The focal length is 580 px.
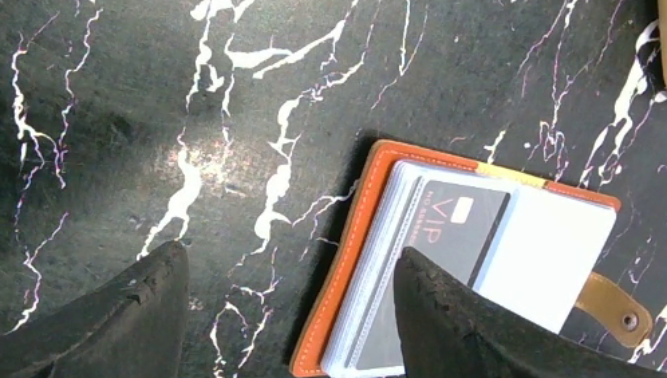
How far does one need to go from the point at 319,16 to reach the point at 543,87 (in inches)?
4.52

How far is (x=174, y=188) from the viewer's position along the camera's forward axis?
0.619ft

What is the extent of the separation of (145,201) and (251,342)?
0.252ft

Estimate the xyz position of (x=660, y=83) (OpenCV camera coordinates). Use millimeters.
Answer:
(161, -52, 294)

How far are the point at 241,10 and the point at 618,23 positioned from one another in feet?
0.582

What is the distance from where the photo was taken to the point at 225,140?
0.191m

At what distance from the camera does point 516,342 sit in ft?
0.286

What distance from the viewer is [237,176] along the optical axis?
0.198m

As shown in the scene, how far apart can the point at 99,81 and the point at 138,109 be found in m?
0.014

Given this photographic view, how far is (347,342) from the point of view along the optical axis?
0.231 m

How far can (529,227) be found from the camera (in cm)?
26.7

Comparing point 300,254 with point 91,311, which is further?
point 300,254

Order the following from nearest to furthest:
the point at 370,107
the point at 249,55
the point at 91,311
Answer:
the point at 91,311 < the point at 249,55 < the point at 370,107

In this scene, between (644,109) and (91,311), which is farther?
(644,109)

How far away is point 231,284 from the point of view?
21.4 cm

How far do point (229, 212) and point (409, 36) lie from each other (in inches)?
3.56

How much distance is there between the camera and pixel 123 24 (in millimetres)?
163

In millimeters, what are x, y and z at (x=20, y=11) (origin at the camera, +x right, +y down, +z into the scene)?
(-83, -47, 149)

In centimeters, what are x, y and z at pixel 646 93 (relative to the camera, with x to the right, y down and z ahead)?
(15.3, -4.7, 29.1)

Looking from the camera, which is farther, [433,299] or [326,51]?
[326,51]

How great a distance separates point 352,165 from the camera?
22.1cm

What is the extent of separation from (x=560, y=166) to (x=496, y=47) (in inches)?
3.08

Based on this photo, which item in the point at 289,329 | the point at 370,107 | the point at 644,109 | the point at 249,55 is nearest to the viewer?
the point at 249,55
